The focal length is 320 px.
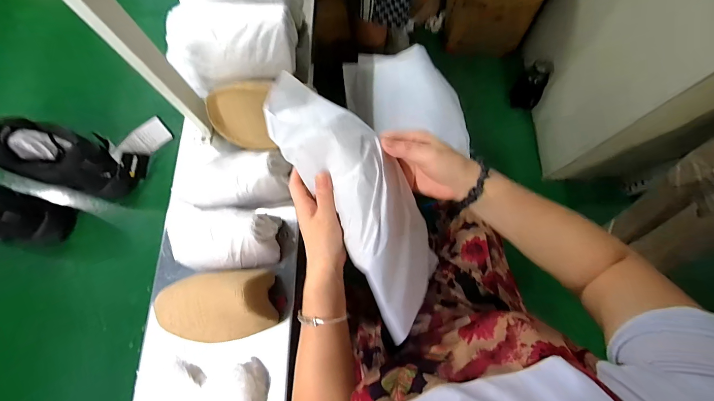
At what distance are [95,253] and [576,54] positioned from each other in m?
1.460

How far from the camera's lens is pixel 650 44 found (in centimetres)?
85.4

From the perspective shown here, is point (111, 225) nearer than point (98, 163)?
No

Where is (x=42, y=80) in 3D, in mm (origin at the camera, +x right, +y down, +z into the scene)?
(-696, -265, 700)

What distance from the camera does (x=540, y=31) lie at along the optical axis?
1.217 meters

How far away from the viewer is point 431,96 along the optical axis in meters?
0.891

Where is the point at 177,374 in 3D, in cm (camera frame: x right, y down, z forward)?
(-27.1, 26.3, 47.9)

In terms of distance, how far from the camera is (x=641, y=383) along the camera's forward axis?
0.223 meters

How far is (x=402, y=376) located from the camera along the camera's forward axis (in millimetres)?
334

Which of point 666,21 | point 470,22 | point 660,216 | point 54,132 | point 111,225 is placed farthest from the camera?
point 470,22

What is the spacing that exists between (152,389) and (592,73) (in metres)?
1.434

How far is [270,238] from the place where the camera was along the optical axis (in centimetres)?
48.5

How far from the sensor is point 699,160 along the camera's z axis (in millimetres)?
841

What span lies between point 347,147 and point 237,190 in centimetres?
24.6

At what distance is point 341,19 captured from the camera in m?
1.276

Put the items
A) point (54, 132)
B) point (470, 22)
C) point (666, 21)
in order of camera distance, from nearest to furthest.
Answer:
point (54, 132)
point (666, 21)
point (470, 22)

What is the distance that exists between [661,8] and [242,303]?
1.161 metres

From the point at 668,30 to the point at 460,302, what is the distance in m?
0.863

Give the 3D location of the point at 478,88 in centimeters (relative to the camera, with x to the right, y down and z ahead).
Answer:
(51.4, -47.8, 134.5)

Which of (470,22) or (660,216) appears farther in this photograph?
(470,22)

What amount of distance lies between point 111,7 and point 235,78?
0.191m

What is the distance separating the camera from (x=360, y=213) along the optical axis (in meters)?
0.352
